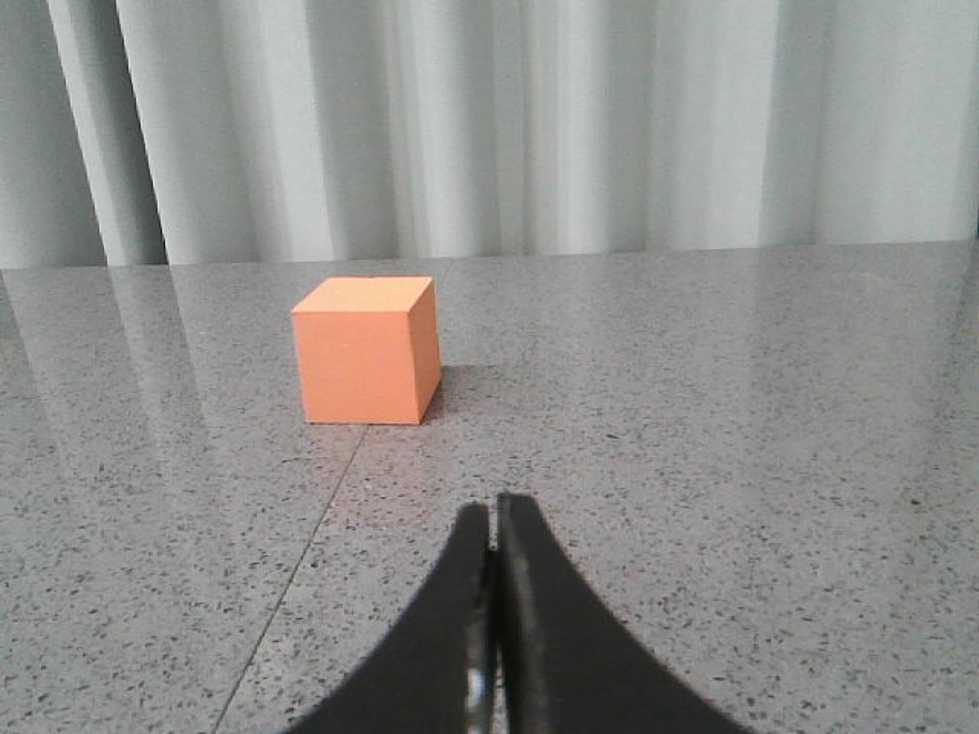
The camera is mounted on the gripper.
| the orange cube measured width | 80mm |
